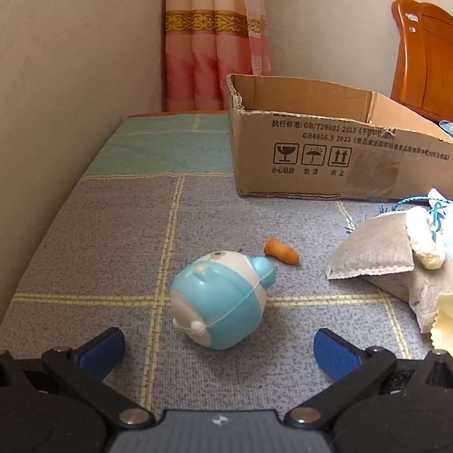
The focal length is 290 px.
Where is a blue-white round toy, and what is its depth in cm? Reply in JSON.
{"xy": [219, 292], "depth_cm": 12.1}
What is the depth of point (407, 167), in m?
0.218
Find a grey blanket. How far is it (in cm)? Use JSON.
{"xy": [156, 201], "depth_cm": 24.0}
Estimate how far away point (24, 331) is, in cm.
14.7
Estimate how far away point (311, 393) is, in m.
0.127
